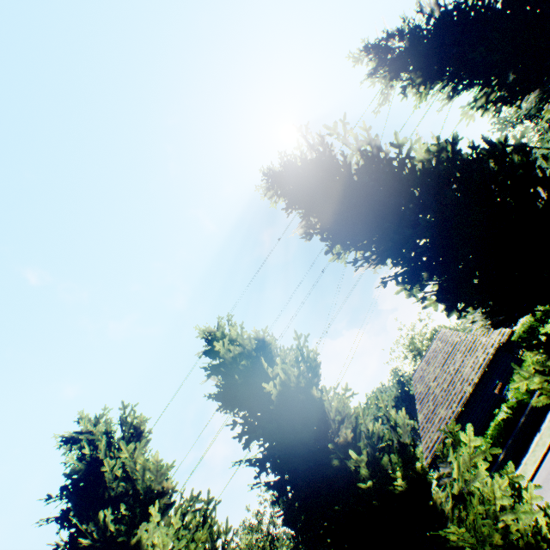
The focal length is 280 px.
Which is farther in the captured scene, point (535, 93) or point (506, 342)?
point (506, 342)

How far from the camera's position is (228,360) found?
6977 millimetres

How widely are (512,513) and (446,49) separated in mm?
10505

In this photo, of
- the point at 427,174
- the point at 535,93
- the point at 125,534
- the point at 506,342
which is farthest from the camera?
the point at 506,342

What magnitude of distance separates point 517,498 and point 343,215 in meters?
5.93

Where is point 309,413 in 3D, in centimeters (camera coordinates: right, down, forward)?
(75, 298, 590)

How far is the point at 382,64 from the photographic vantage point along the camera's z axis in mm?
9484

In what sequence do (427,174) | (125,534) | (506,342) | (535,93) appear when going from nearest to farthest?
(427,174), (125,534), (535,93), (506,342)

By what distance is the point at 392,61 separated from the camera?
895 cm

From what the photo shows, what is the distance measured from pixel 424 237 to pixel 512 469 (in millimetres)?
4522

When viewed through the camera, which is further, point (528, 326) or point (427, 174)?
point (528, 326)

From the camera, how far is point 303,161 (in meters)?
7.55

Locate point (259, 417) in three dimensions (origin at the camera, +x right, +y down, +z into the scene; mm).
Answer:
(-350, 3135, 6062)

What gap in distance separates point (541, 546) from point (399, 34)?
12.5 metres

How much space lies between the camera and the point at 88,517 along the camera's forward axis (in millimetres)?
7281

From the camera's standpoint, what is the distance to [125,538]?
247 inches

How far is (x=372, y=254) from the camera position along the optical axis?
7414 millimetres

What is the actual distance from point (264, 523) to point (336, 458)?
79449 millimetres

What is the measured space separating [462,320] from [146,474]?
918 cm

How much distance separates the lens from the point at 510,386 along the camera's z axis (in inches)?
219

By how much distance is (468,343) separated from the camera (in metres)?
23.3

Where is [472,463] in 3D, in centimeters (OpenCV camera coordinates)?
(329, 315, 459)
